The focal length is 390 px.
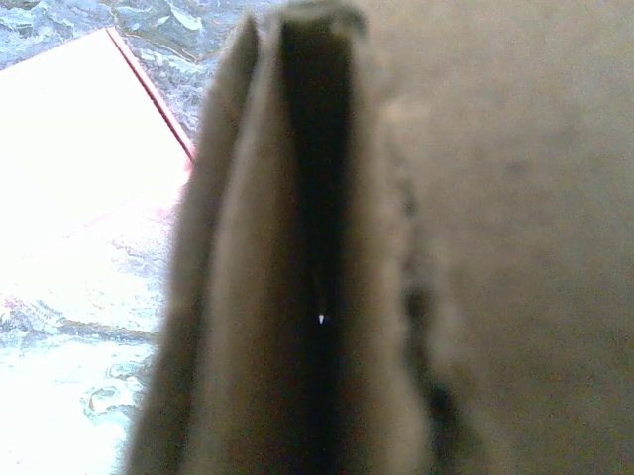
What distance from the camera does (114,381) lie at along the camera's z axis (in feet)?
0.980

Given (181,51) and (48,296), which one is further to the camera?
(181,51)

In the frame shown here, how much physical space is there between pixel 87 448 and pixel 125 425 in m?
0.030

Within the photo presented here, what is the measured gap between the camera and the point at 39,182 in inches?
10.84

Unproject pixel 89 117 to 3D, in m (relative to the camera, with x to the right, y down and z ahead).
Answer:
(-0.173, -0.090, 0.286)

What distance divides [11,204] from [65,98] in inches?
3.38

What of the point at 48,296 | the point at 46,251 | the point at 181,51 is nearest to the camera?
the point at 46,251

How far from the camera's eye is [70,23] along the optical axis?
0.318 m

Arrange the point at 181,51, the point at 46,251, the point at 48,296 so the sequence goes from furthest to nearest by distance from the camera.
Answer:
the point at 181,51
the point at 48,296
the point at 46,251

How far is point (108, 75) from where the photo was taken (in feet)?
0.956

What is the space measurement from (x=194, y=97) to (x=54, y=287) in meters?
0.189

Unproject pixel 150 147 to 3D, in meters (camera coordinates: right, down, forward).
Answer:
(-0.130, -0.068, 0.293)

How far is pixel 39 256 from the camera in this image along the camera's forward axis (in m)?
0.274

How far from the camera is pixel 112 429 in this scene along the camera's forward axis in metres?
0.295

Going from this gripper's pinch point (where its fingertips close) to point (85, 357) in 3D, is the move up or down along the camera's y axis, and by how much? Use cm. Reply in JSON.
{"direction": "down", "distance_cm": 5.7}

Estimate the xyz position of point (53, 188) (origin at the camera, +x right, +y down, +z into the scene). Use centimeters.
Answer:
(-19.3, -3.6, 27.7)

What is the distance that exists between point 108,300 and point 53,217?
7.4 centimetres

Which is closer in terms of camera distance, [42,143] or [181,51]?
[42,143]

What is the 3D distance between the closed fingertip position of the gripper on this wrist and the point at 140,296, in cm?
26.0

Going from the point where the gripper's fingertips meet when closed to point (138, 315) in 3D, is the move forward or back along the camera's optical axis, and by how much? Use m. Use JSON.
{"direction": "forward", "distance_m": 0.214}

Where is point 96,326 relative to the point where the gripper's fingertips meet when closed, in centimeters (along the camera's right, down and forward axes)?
(-17.7, 3.4, 20.7)

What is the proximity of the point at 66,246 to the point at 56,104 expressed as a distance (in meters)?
0.107

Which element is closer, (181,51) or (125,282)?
(125,282)

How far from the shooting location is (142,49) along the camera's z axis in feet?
1.073

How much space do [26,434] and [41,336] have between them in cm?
7.1

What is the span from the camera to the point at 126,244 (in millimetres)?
310

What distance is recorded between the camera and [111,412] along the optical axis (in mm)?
296
